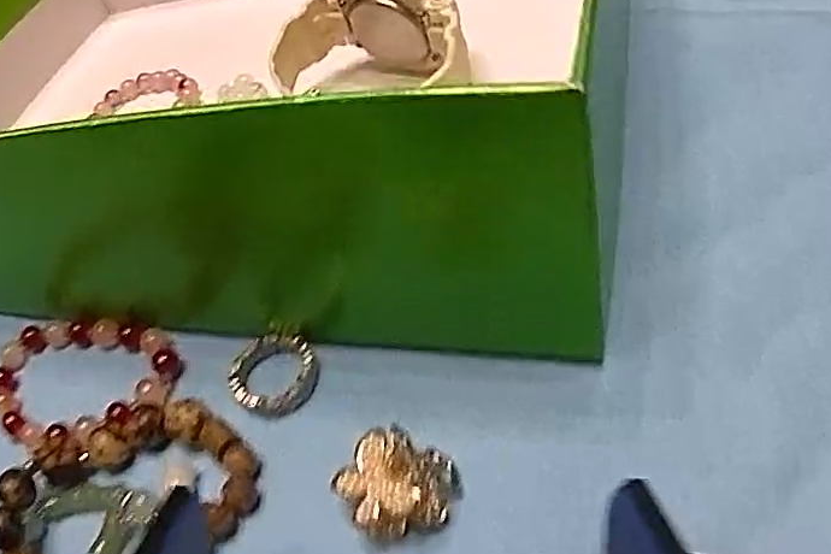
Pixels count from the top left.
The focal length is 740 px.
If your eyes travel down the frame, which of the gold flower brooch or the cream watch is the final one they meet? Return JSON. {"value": "the gold flower brooch"}
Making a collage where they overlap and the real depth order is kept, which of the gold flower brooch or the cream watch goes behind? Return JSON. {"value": "the cream watch"}
